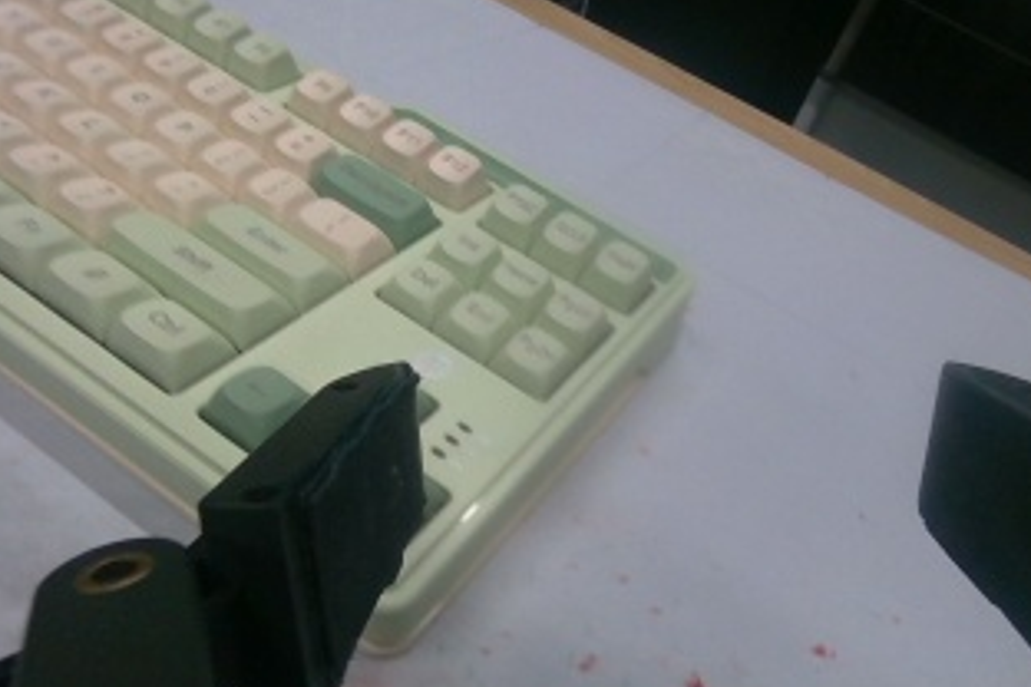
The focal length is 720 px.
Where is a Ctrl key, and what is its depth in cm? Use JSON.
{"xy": [163, 341], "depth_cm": 16.1}
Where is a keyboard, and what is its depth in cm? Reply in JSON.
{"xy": [216, 232], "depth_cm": 18.9}
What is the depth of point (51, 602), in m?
0.057
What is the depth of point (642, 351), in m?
0.221
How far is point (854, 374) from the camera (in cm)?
28.3
